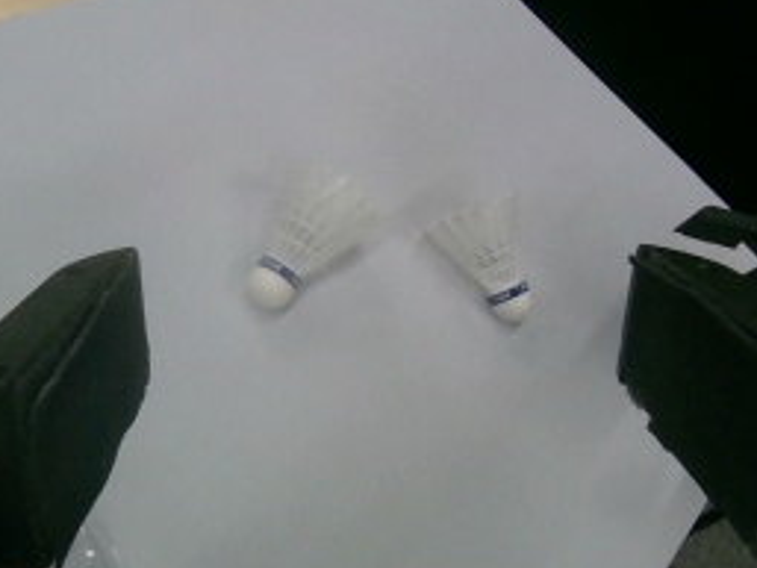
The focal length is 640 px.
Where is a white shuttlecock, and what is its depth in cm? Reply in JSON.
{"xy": [475, 233], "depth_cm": 37.9}
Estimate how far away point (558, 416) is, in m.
0.391
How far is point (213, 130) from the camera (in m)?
0.400
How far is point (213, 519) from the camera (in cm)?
30.1
